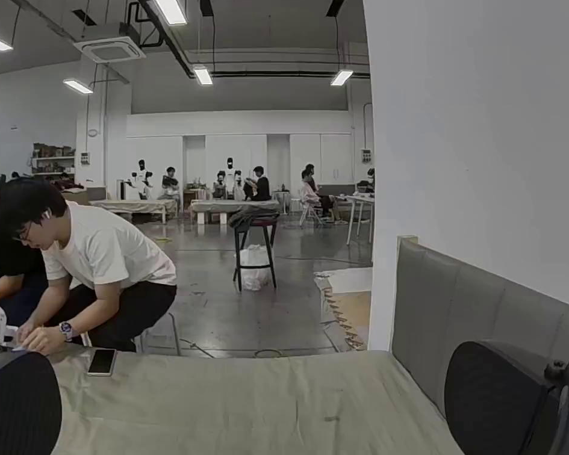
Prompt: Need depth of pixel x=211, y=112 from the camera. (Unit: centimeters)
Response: ~752 centimetres.

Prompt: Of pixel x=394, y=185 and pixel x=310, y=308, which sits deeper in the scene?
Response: Pixel x=310, y=308.

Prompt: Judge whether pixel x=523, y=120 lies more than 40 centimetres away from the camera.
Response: Yes.

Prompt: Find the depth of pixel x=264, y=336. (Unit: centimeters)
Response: ~233 centimetres.

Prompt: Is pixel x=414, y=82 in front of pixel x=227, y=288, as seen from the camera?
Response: Yes.

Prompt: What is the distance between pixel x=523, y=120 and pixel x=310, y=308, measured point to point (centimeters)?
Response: ~244 centimetres.

